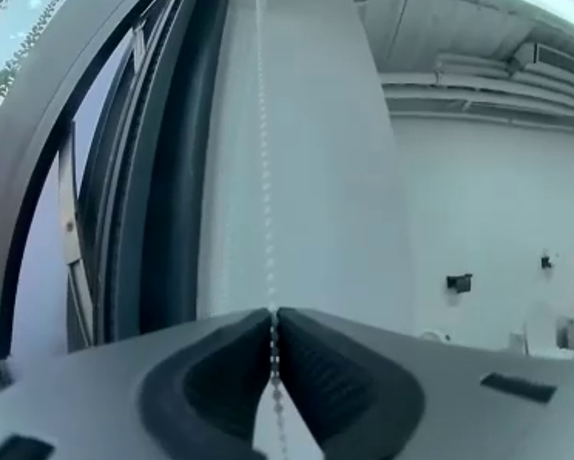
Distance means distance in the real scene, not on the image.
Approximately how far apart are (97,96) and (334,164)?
0.352 metres

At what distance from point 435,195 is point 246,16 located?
1.992m

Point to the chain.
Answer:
(275, 357)

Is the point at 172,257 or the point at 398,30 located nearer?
the point at 172,257

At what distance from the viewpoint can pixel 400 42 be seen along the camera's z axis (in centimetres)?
137.6

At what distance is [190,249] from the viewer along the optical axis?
22.9cm

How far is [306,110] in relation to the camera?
261mm

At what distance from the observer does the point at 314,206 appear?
246 millimetres

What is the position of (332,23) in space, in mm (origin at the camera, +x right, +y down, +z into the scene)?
(78, -320, 279)

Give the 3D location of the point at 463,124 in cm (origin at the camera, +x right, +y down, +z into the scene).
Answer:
(177.9, -98.9, 186.7)

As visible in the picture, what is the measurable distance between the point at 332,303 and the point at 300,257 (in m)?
0.057

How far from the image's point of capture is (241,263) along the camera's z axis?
0.810ft

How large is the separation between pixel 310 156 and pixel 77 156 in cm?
30.9

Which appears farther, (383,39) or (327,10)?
(383,39)

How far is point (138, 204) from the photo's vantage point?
0.193 meters

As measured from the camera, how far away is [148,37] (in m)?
0.229

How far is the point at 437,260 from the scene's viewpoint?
66.80 inches

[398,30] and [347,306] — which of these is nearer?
[347,306]
